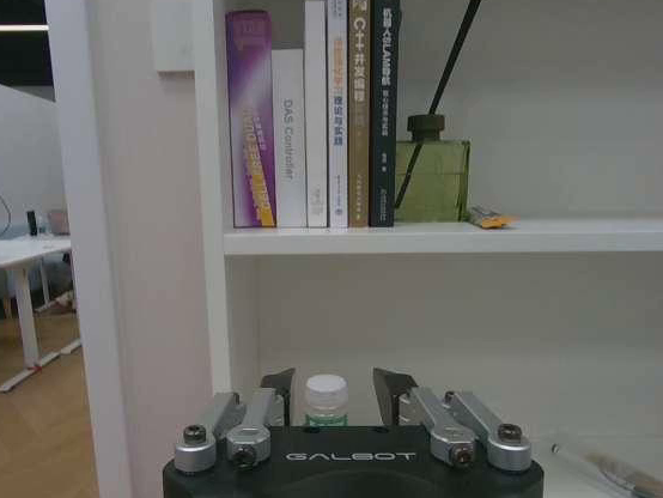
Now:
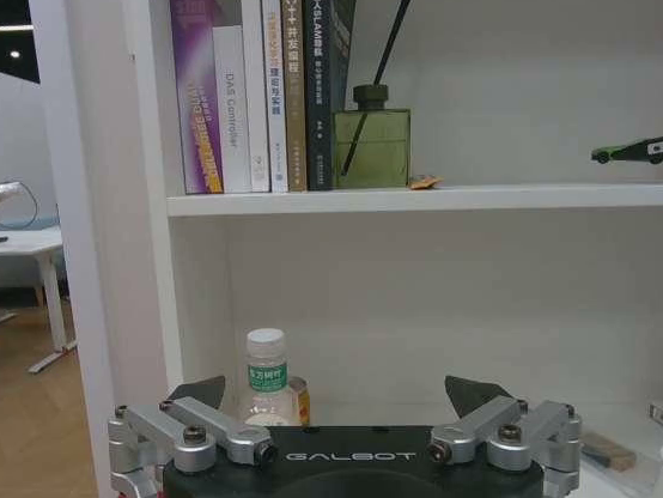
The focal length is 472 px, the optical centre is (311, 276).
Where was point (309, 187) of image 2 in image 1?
[370, 223]
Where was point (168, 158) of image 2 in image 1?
[223, 191]
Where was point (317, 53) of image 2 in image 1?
[385, 82]
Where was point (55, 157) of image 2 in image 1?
[69, 178]
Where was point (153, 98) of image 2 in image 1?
[214, 127]
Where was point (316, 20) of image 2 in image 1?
[385, 48]
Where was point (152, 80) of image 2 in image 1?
[214, 107]
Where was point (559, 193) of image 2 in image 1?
[640, 236]
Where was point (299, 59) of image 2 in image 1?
[366, 87]
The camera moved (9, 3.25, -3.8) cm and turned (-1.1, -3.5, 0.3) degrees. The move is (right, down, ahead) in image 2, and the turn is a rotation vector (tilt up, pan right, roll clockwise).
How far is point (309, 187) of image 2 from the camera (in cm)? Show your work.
Same point in image 1: (370, 223)
Lens distortion: small
With the camera's turn undone = (370, 223) rotated by (1.1, 3.5, -0.3) degrees = (399, 213)
Parallax in x = 399 − 309 = 90 px
Pixels from centre = 399 − 311 = 88 px
Depth = (focal length × move right − pixels from centre × move ahead) / parallax = (472 × 9 − 88 × (-3.8)) / 90 = (4248 − (-334.4)) / 90 = 4582.4 / 90 = 50.9 cm
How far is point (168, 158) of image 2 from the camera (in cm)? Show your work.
Same point in image 1: (223, 191)
Lens distortion: small
With the camera's turn undone = (223, 191) rotated by (1.1, 3.5, -0.3) degrees = (252, 183)
Parallax in x = 252 − 168 = 84 px
Pixels from centre = 252 − 311 = -59 px
Depth = (focal length × move right − pixels from centre × move ahead) / parallax = (472 × 9 − (-59) × (-3.8)) / 84 = (4248 − 224.2) / 84 = 4023.8 / 84 = 47.9 cm
